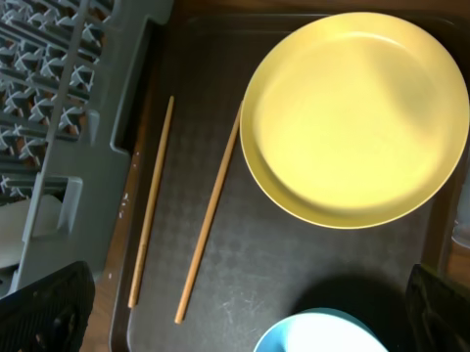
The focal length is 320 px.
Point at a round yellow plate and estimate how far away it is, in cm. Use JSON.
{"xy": [353, 112], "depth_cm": 28.3}
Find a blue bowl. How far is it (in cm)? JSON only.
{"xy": [321, 329], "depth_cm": 27.2}
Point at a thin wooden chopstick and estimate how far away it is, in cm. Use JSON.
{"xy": [149, 211], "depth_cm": 35.5}
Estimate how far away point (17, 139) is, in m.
0.425
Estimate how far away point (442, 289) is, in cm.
7.8
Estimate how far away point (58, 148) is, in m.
0.289
